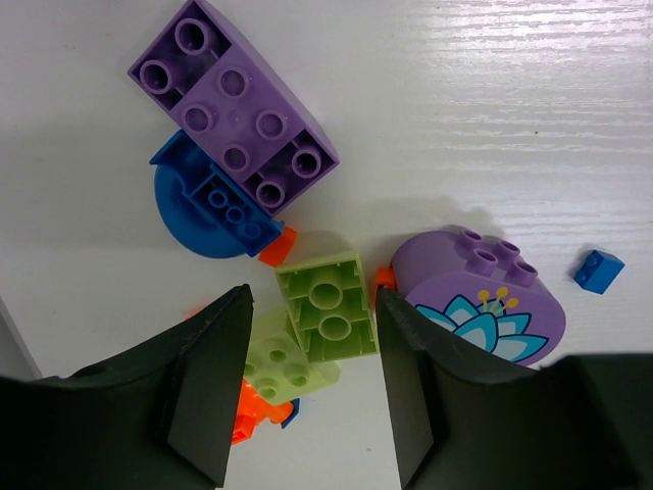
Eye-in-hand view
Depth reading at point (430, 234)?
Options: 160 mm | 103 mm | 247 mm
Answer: 160 mm
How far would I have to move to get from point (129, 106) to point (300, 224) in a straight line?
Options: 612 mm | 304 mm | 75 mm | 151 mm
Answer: 75 mm
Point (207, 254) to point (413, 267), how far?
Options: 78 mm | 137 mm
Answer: 78 mm
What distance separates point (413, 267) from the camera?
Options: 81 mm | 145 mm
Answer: 145 mm
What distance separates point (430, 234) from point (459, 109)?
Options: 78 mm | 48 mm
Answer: 48 mm
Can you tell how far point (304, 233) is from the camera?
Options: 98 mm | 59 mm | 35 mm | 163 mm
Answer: 163 mm
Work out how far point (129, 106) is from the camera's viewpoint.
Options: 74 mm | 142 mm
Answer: 142 mm
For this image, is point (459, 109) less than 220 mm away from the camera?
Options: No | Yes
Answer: Yes
